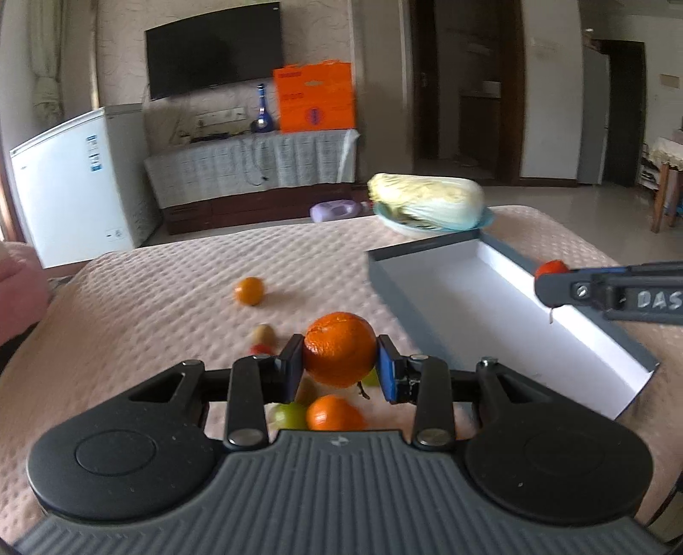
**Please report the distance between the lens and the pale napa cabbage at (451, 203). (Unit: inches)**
18 inches or so.

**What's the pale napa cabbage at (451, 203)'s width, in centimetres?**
Probably around 7 centimetres.

